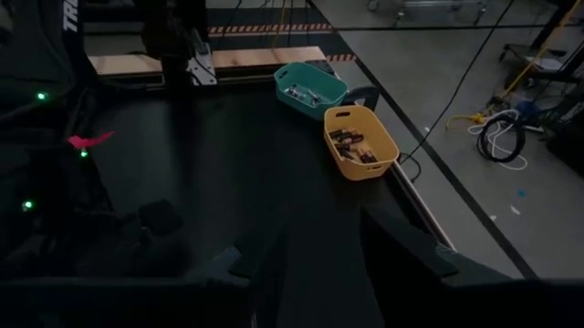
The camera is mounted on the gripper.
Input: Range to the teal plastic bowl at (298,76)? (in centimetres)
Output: approx. 71.6 centimetres
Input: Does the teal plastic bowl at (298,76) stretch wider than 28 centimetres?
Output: no
